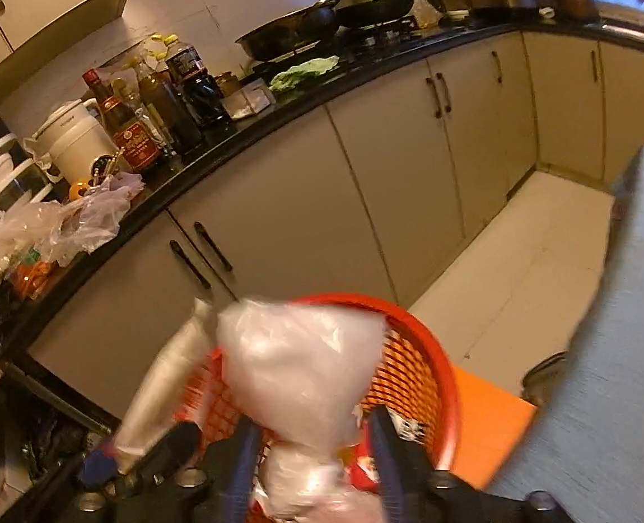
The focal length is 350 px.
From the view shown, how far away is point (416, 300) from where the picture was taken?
115.5cm

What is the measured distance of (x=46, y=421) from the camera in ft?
1.79

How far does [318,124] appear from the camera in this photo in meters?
0.69

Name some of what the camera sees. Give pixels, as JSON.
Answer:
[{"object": "clear plastic bag", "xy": [297, 363]}]

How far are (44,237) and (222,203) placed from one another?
38.3 cm

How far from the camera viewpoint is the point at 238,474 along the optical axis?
69 mm

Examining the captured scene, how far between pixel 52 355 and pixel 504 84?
5.262 feet

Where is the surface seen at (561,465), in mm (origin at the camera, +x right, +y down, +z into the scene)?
(123, 95, 118)

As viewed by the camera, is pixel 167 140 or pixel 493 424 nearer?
pixel 493 424

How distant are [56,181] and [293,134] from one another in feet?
2.09

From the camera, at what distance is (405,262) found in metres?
1.03

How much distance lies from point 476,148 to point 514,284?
492 millimetres

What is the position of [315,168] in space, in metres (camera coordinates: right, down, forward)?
(-0.013, -0.202, 0.728)

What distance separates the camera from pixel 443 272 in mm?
1197

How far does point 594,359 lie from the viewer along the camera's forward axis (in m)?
0.15

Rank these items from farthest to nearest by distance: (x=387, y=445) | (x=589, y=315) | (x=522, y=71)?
(x=522, y=71) > (x=589, y=315) > (x=387, y=445)

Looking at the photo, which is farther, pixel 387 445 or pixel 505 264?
pixel 505 264

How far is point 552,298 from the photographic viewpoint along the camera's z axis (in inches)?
38.14
